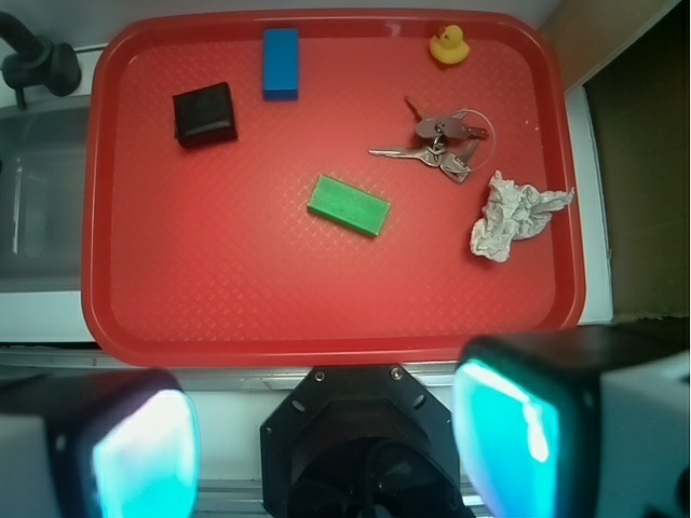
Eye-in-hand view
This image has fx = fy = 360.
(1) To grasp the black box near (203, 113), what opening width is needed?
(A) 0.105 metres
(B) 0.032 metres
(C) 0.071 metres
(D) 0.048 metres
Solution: (D)
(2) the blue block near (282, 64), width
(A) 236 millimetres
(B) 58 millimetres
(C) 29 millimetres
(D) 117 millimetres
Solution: (C)
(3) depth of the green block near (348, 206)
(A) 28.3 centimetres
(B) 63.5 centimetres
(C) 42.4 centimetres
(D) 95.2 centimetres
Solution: (A)
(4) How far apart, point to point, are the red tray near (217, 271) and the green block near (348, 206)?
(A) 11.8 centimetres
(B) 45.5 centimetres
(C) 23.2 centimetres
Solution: (A)
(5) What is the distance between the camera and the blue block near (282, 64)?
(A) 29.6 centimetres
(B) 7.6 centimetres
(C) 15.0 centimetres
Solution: (A)
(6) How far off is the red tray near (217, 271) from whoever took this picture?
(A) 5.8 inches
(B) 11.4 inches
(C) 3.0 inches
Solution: (B)
